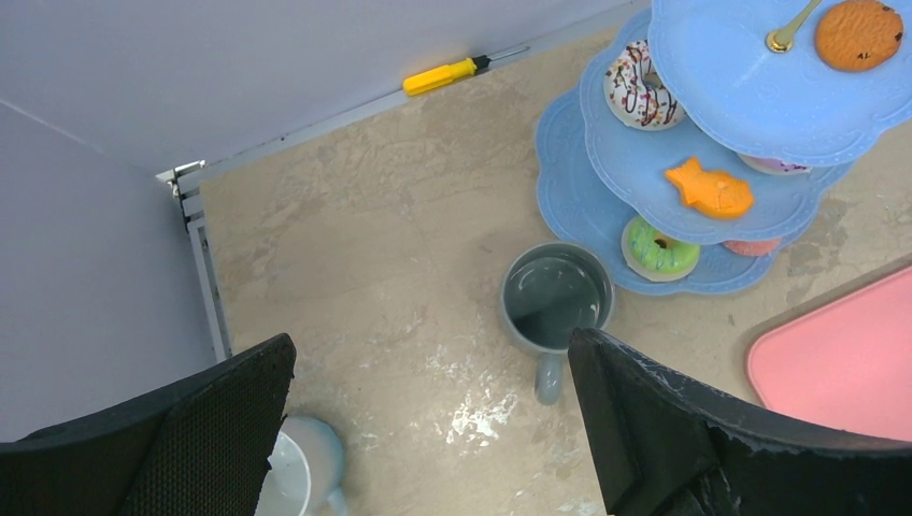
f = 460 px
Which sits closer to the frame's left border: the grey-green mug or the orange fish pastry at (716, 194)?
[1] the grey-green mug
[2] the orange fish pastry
1
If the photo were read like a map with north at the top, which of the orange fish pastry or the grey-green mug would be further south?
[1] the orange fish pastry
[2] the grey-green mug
2
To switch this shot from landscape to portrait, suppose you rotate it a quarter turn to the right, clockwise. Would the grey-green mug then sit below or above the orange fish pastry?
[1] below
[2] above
2
